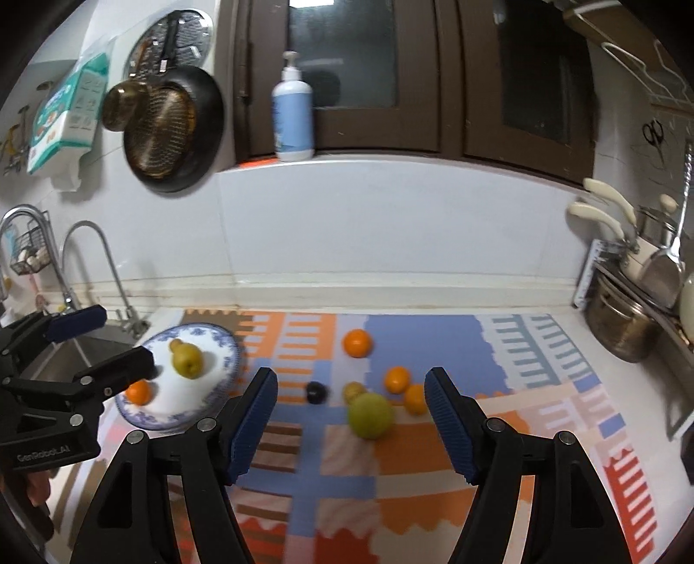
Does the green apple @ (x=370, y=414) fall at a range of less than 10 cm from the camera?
No.
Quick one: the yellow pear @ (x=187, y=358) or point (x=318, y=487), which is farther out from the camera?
The yellow pear @ (x=187, y=358).
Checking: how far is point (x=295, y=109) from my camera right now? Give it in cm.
~31.5 cm.
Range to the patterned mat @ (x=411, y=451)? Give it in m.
~0.238 m.
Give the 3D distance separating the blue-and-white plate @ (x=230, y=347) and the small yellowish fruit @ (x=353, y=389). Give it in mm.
~196 mm.
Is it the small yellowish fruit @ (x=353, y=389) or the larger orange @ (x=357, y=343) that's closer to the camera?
The small yellowish fruit.
